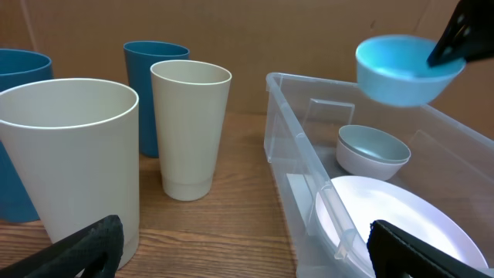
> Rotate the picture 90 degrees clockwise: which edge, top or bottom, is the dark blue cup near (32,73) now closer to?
top
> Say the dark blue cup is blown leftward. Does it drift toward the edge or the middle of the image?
the edge
